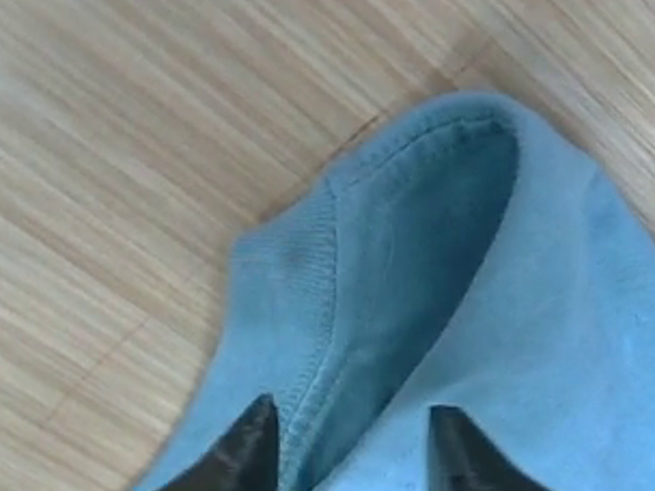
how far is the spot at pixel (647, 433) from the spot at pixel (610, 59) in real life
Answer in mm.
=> I'd say 84 millimetres.
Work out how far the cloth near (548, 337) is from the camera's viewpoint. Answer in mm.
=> 170 millimetres, roughly.
